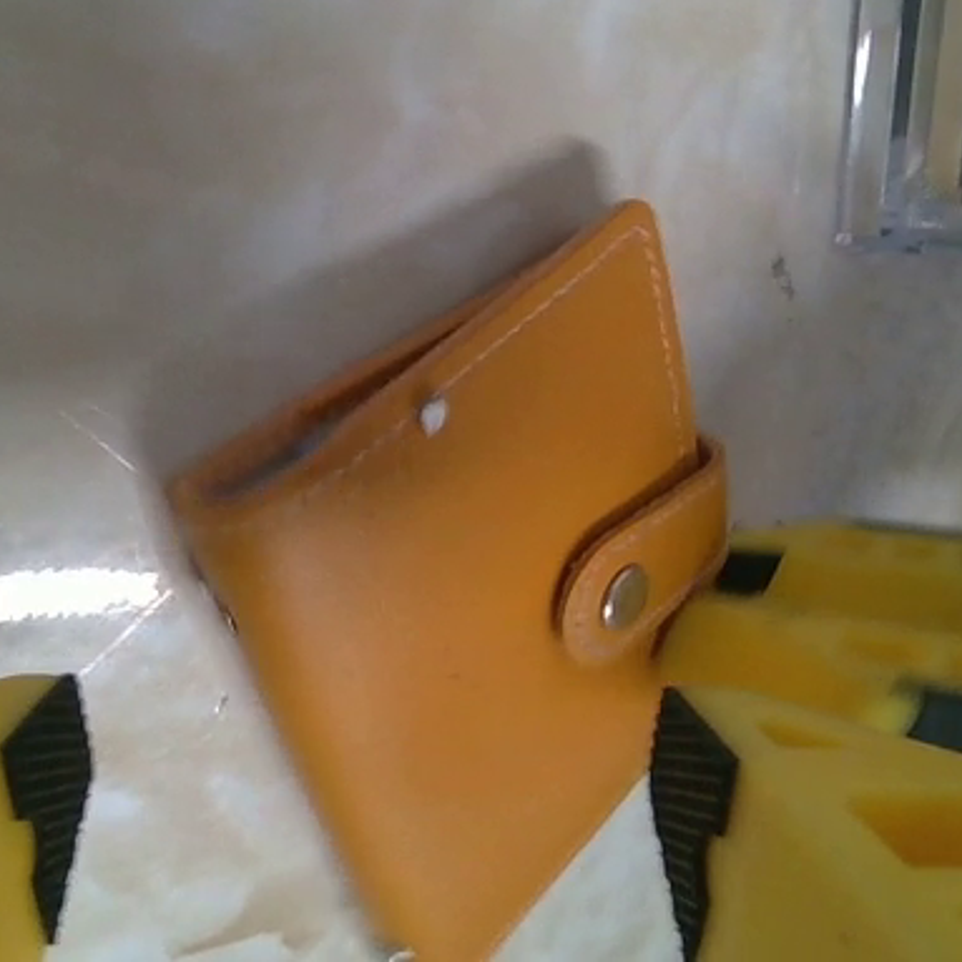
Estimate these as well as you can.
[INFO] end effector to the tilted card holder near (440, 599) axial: 0.028 metres
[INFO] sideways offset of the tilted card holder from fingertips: right: 0.009 metres
